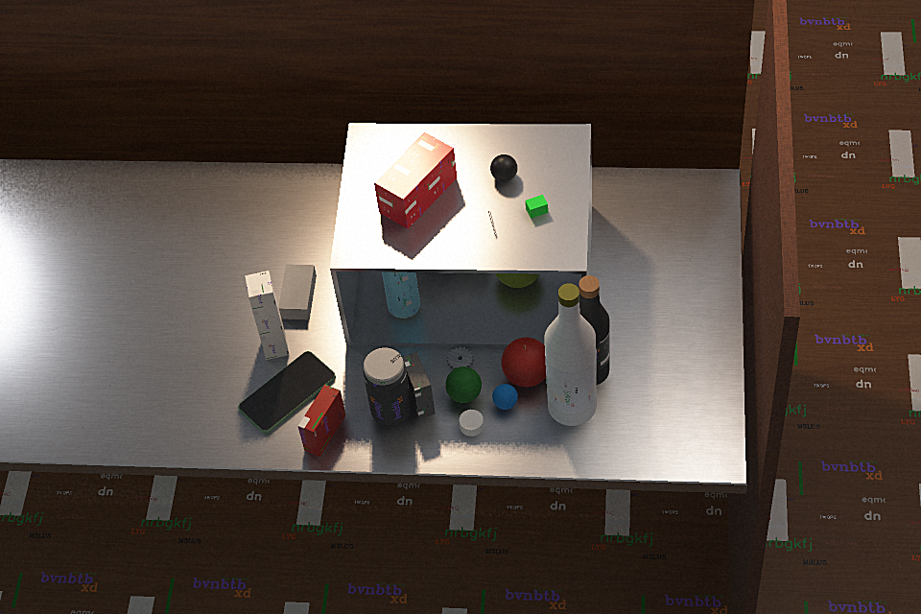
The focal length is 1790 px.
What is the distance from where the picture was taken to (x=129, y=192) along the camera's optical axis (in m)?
3.106

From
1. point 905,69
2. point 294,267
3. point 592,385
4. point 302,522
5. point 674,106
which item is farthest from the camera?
point 905,69

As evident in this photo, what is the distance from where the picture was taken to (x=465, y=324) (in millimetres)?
2885

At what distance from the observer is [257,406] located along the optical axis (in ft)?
9.255

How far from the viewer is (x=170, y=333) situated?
115.16 inches

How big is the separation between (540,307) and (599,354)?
0.187 metres

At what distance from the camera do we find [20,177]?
3.143 metres

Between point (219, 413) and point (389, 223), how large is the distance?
408 millimetres

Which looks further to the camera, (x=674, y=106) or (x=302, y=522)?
(x=302, y=522)

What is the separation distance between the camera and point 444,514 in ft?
11.804

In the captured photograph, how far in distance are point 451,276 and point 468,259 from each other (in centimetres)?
23.5

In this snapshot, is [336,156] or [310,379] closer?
[310,379]

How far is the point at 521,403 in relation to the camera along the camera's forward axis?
9.189 feet

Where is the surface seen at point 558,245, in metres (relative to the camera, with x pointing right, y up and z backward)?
(0.149, 0.094, -2.716)

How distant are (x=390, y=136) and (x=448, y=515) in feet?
3.313

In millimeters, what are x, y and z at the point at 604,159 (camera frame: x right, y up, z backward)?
(265, 270, -3280)

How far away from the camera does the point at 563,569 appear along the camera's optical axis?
3.509 metres

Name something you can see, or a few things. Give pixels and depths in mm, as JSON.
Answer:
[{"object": "ball", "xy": [463, 385], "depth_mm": 2766}]
